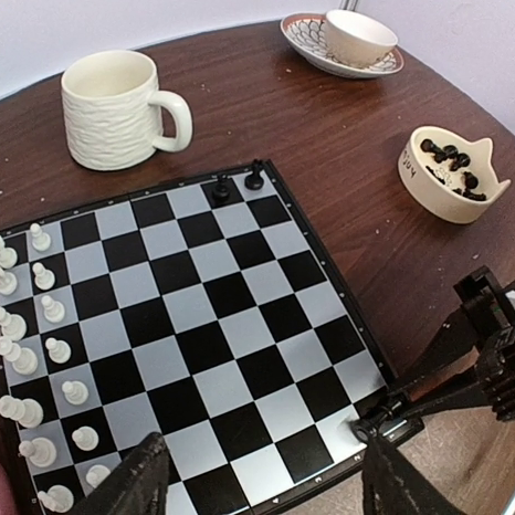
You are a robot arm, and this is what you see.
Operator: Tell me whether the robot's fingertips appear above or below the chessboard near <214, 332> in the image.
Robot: below
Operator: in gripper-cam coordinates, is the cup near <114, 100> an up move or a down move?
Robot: up
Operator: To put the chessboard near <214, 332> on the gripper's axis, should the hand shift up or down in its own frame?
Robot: down
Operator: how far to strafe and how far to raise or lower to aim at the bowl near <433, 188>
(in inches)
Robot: 7.1 right, then 0.2 up
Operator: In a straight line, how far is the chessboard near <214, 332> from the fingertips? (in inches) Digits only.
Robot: 6.6
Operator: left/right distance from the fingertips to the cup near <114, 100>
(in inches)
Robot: 5.0 left
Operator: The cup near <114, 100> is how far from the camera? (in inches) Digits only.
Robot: 10.8
